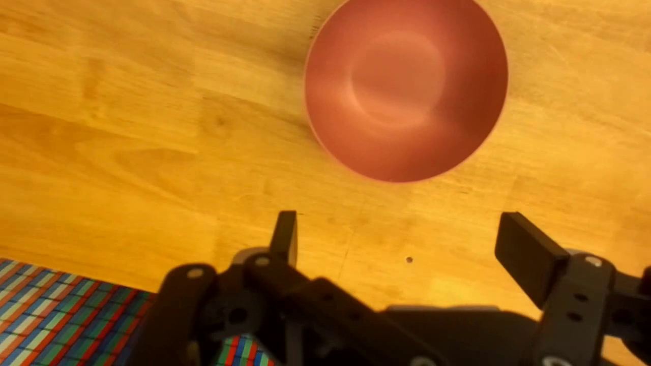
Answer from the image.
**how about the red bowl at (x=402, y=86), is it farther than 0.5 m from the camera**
Nope.

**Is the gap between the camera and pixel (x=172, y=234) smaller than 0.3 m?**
Nope.

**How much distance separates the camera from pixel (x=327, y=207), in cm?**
Roughly 47 cm from the viewpoint.

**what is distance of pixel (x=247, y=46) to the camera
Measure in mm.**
Close to 394 mm.

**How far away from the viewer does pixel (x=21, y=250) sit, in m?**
Pixel (x=21, y=250) sits about 0.51 m away.

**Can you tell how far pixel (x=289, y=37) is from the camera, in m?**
Depth: 0.39 m.

